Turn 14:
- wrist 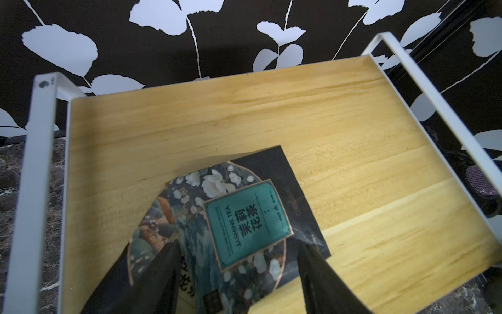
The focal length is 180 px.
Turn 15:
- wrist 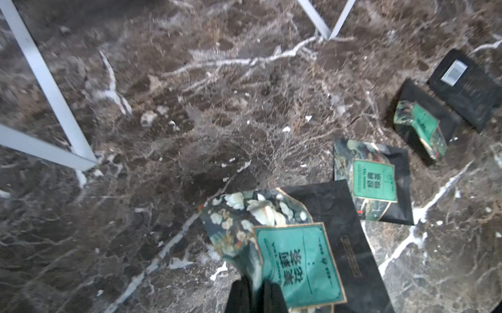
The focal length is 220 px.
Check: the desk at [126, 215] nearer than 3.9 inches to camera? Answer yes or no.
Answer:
No.
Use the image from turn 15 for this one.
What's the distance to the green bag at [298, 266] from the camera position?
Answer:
4.0 inches.
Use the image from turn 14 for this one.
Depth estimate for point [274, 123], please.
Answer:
Maybe 5.8 inches.
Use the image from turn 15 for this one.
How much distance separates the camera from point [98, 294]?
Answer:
Estimated at 7.2 inches.
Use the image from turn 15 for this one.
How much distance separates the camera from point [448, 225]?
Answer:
Point [448, 225] sits about 8.7 inches away.
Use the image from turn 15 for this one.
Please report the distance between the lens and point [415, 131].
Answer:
It's about 9.1 inches away.
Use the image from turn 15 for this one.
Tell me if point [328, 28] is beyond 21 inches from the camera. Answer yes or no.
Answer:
No.
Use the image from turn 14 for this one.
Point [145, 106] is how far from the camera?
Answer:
Close to 5.5 inches.
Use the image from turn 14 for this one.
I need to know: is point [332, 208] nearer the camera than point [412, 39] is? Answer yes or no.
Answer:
Yes.
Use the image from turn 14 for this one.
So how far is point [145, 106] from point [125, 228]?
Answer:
They're about 3.3 inches apart.
